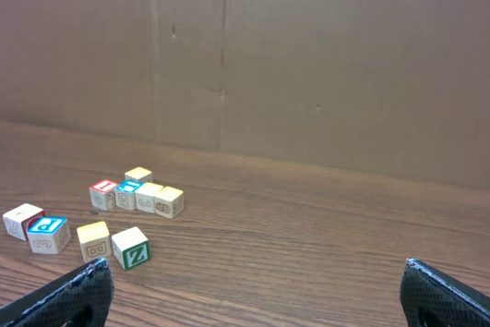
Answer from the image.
how far is the white-and-red printed wooden cube near (102, 194) off the gripper centerline, left or right?
a: left 213 mm
b: right 213 mm
Answer: a
The O-faced cube near (131, 248) left of the gripper?
a: Yes
b: No
Answer: a
Give me the depth of the O-faced cube near (131, 248).
a: 525 mm
b: 322 mm
Answer: b
